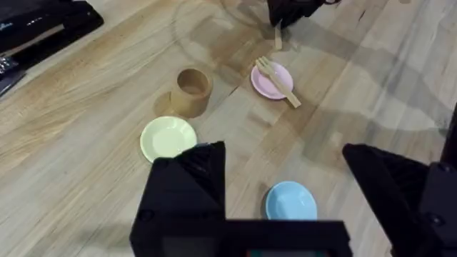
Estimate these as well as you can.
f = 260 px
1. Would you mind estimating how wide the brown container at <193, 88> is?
5.2 cm.
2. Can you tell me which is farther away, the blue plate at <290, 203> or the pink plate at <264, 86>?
The pink plate.
